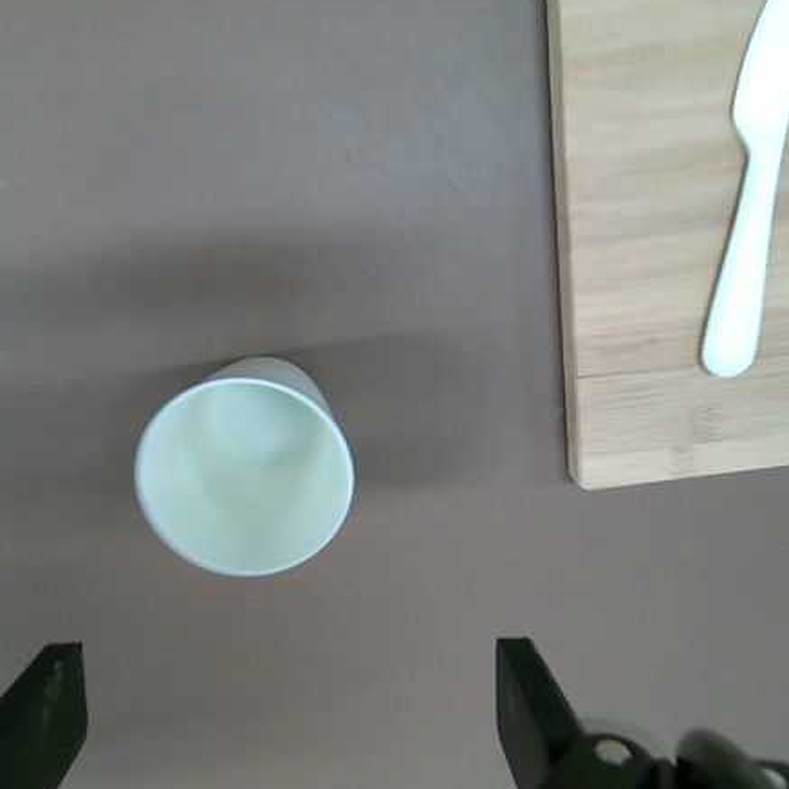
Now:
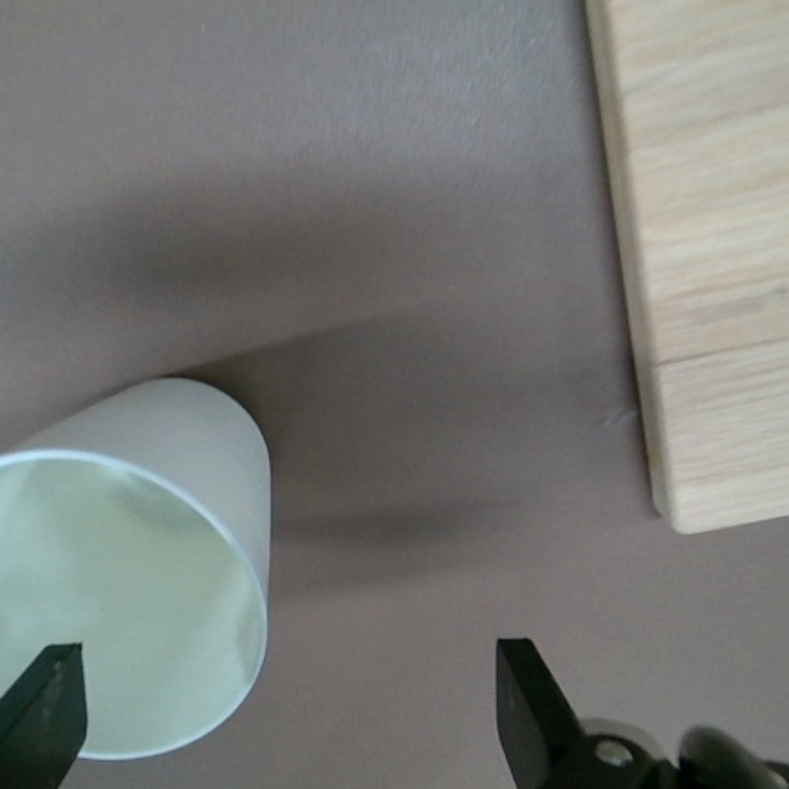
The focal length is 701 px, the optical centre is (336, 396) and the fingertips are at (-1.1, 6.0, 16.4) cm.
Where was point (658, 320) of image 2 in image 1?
[579, 351]
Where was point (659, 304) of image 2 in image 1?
[581, 341]
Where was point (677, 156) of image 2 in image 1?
[598, 255]
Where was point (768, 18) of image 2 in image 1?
[651, 186]
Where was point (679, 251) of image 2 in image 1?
[595, 311]
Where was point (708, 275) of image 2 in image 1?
[611, 326]
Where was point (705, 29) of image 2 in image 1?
[617, 187]
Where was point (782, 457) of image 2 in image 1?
[647, 444]
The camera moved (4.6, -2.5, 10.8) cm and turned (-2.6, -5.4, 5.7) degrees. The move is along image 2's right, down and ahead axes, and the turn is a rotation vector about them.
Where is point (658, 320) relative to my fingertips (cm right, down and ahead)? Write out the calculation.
Same point in image 1: (579, 351)
Lens distortion: small
With the camera's turn undone = (579, 351) rotated by (2.6, 5.4, -5.7) degrees = (649, 288)
Shift in y = 288 - 320 = -32 px
Pixels from centre = 288 - 396 = -108 px
Depth = (focal length * move down - pixels from centre * move ahead) / shift = (701 * (-2.5) - (-108) * 10.8) / (-32) = (-1752.5 - (-1166.4)) / (-32) = -586.1 / (-32) = 18.3 cm
Right of the camera = (x - centre x) * depth / focal length = (658 - 336) * 18.3 / 701 = 8.4 cm
Down from the camera = (y - centre y) * depth / focal length = (320 - 396) * 18.3 / 701 = -2.0 cm
Offset = (right, down, depth) - fingertips = (8.4, -2.0, 18.3) - (-1.1, 6.0, 16.4) = (9.5, -8.0, 1.9) cm
Between the fingers? no
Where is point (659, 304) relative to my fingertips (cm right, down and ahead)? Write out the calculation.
Same point in image 1: (581, 341)
Lens distortion: small
With the camera's turn undone = (581, 341) rotated by (2.6, 5.4, -5.7) degrees = (651, 278)
Shift in y = 278 - 304 = -26 px
Pixels from centre = 278 - 396 = -118 px
Depth = (focal length * move down - pixels from centre * move ahead) / shift = (701 * (-2.5) - (-118) * 10.8) / (-26) = (-1752.5 - (-1274.4)) / (-26) = -478.1 / (-26) = 18.4 cm
Right of the camera = (x - centre x) * depth / focal length = (659 - 336) * 18.4 / 701 = 8.5 cm
Down from the camera = (y - centre y) * depth / focal length = (304 - 396) * 18.4 / 701 = -2.4 cm
Offset = (right, down, depth) - fingertips = (8.5, -2.4, 18.4) - (-1.1, 6.0, 16.4) = (9.6, -8.4, 2.0) cm
Between the fingers? no
